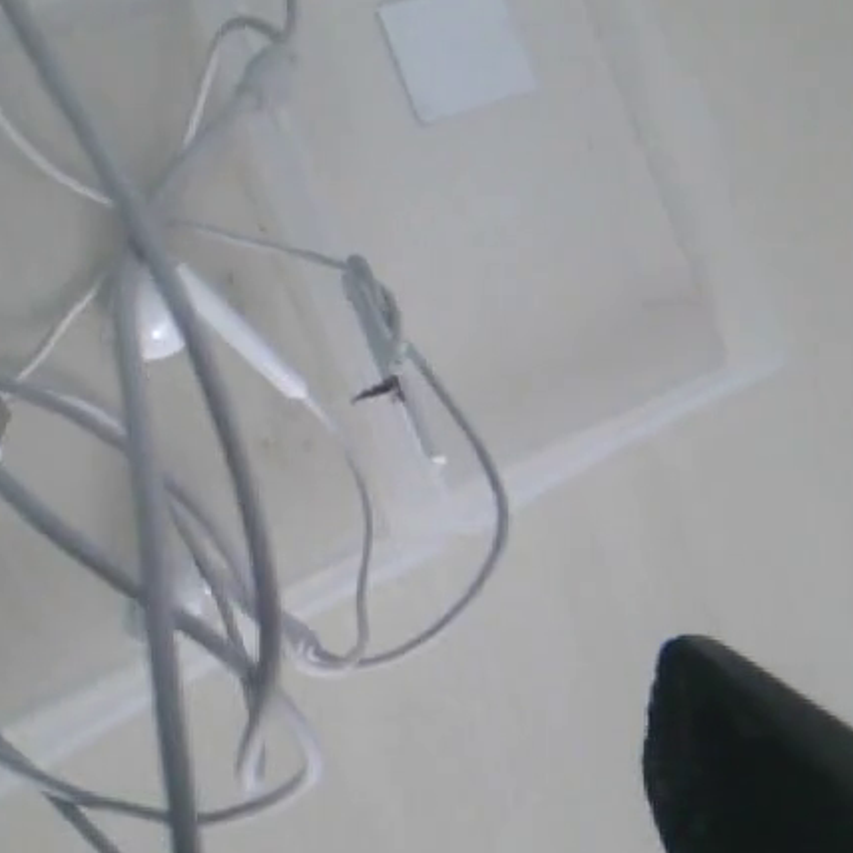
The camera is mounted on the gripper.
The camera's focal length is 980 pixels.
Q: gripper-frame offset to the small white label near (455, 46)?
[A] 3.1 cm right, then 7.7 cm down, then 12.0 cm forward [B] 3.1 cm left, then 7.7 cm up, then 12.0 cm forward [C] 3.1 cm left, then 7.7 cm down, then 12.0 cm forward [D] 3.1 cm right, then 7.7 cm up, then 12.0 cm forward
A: [D]
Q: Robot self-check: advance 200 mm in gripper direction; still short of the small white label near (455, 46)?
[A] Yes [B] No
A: [B]
